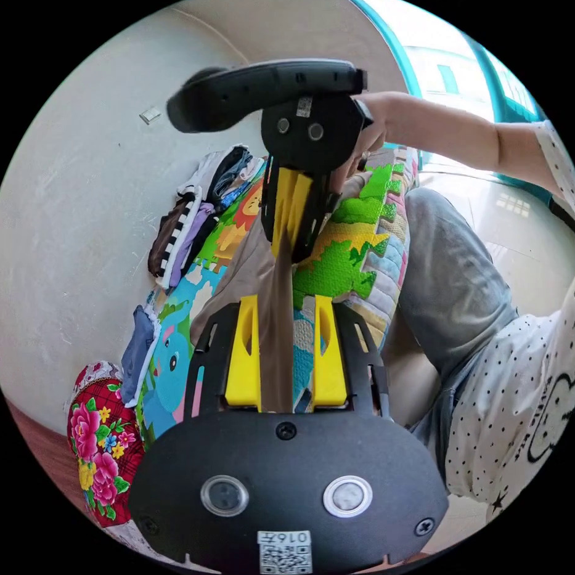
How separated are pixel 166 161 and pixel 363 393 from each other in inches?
56.36

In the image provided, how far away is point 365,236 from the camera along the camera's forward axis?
1.073 ft

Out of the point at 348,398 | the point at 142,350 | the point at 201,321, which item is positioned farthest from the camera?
the point at 142,350

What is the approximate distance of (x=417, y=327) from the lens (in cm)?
43.2

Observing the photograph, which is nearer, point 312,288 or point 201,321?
point 312,288

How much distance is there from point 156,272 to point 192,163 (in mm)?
841

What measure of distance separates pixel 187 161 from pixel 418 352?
73.52 inches

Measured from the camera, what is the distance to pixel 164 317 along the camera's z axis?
0.69 meters

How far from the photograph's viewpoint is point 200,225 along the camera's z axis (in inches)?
30.32

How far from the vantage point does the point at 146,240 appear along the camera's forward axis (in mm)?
882

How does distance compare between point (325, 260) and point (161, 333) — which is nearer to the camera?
point (325, 260)

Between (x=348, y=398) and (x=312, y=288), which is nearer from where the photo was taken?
(x=348, y=398)

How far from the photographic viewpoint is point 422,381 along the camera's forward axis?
628 millimetres

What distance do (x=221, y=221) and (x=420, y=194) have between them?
0.84 meters

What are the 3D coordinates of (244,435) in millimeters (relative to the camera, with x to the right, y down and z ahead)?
(-14, 47, 42)

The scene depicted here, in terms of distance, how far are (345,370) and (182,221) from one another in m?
0.93

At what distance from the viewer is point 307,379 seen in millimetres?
261

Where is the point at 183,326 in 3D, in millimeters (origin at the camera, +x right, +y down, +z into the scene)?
(-376, 140, 552)

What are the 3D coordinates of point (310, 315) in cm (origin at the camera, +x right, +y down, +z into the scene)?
(4.1, 4.8, 29.9)

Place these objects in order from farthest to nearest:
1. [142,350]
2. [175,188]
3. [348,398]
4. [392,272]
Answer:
[175,188] > [142,350] > [392,272] > [348,398]

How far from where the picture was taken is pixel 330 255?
344 mm

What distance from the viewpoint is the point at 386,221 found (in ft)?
1.06

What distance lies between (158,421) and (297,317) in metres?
0.65
